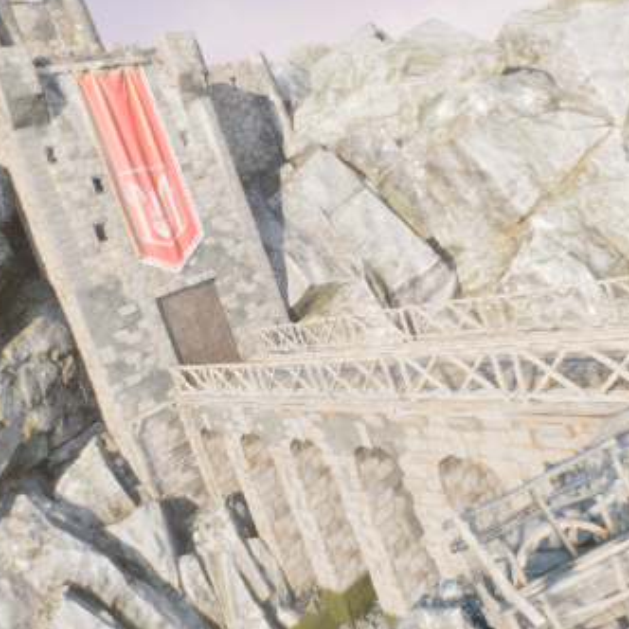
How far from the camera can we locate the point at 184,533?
78.0ft

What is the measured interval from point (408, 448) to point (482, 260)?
1666 cm

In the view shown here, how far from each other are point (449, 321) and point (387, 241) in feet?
16.2

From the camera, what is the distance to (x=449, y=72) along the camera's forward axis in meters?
32.7

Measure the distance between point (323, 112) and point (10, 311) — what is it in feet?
63.5

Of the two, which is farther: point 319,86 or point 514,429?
point 319,86

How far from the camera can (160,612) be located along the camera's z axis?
67.6ft

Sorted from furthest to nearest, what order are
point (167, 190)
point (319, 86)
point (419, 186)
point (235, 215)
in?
point (319, 86), point (419, 186), point (235, 215), point (167, 190)

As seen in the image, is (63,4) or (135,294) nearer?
(135,294)

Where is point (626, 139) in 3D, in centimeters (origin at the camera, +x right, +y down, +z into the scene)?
(1389, -798, 2762)

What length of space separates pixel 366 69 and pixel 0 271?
73.7 ft

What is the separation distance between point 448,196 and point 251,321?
12.2 m

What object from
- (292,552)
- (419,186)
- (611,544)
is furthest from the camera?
(419,186)

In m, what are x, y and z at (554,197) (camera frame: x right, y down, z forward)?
(11.09, -5.56, 28.73)

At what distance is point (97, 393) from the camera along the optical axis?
24.3 meters

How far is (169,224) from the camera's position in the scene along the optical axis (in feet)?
81.8

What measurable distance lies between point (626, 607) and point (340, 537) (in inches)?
656

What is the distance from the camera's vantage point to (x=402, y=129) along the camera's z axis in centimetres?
3305

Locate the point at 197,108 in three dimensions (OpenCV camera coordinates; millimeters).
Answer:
(-5317, -9391, 26521)

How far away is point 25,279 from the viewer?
23598 millimetres

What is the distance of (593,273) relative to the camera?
90.2ft

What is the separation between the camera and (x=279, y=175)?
31.8 metres

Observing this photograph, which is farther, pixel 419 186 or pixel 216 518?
pixel 419 186
